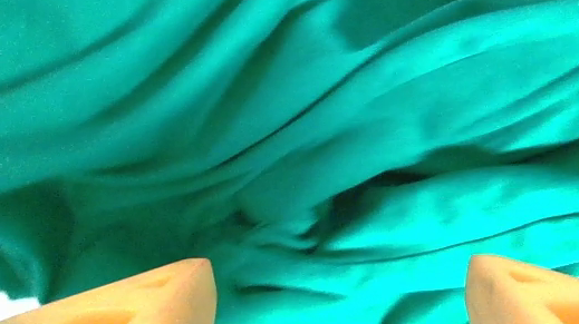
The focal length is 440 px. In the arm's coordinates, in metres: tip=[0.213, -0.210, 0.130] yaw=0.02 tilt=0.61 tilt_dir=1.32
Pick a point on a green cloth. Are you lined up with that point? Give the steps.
Green cloth: pixel (334, 100)
Going straight down, the gripper lands at: (297, 227)
Error right in the image ≈ 0.016 m
Error up in the image ≈ 0.055 m
Image right, in the arm's axes = (cos(yaw), sin(yaw)) = (cos(0.02), sin(0.02)) = (1.000, 0.020)
Image up, in the arm's axes = (-sin(yaw), cos(yaw)) = (-0.020, 1.000)
Move = error right × image right + error up × image up = 0.016 × (1.000, 0.020) + 0.055 × (-0.020, 1.000) = (0.015, 0.055) m
Goal = tip + move = (0.213, -0.210) + (0.015, 0.055) = (0.228, -0.155) m
Distance to move = √(0.015² + 0.055²) = 0.057 m
Lined up (within 0.02 m)? 0.057 ≥ 0.02, so no
